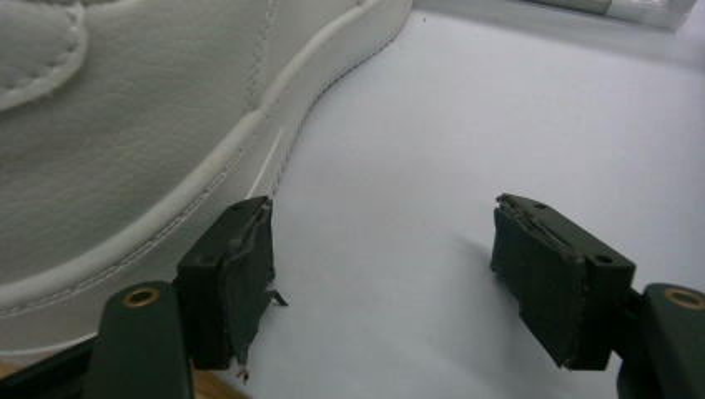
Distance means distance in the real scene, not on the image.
Operator: need distance point (236, 47) to point (330, 100)
Robot: 8.1 centimeters
Operator: Of the two, the white sneaker seen at (108, 125) and point (542, 200), which one is farther back?
Robot: Point (542, 200)
Operator: How far does the camera sit from point (486, 346)?
Robot: 9.4 centimeters
Operator: Which is the more faraway one, point (527, 35) or point (236, 47)?
Robot: Point (527, 35)
Operator: What's nearer the camera in this picture, point (178, 203) or point (537, 150)?
Robot: Point (178, 203)
Operator: does point (330, 100) sit further than 8.1 centimeters away from the lens
Robot: Yes
